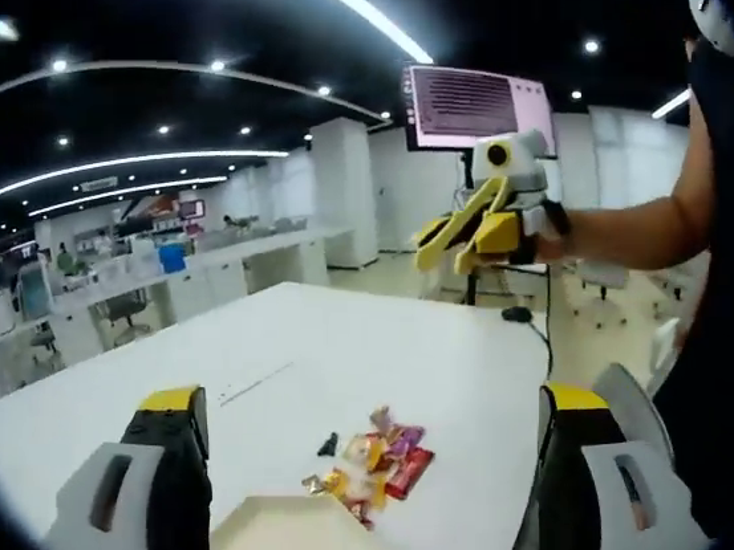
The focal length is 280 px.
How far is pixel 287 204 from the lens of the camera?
6150 millimetres

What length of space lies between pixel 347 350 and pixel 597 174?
473.6 centimetres

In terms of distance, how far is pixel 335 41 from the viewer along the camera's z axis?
221.7 centimetres

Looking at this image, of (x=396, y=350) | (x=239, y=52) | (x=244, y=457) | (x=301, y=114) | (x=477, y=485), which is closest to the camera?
(x=477, y=485)

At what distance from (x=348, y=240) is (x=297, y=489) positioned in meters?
4.397

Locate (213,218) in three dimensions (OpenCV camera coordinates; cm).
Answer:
(-382.2, -140.9, 612.5)

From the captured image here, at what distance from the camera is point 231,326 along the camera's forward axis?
908 millimetres

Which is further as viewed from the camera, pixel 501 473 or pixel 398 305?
pixel 398 305

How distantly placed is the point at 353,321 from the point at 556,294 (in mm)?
2868

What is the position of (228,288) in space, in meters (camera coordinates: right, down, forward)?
(-1.318, 0.129, 2.456)

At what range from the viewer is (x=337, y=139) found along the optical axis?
438.2 cm

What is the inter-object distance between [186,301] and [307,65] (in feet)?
9.655

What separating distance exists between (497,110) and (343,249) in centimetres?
397.3

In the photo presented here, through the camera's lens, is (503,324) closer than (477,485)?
No

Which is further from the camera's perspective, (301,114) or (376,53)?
(301,114)

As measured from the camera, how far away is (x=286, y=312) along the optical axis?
1024mm

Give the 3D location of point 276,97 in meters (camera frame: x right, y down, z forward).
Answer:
(-1.357, -2.668, 3.449)

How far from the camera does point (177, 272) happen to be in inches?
81.26

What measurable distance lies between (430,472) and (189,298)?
241.8 cm

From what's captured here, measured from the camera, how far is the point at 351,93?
3.563 meters

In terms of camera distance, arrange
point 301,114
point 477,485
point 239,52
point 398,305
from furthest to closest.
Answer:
point 301,114, point 239,52, point 398,305, point 477,485

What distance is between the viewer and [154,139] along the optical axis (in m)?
3.413

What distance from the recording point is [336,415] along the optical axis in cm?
47.6
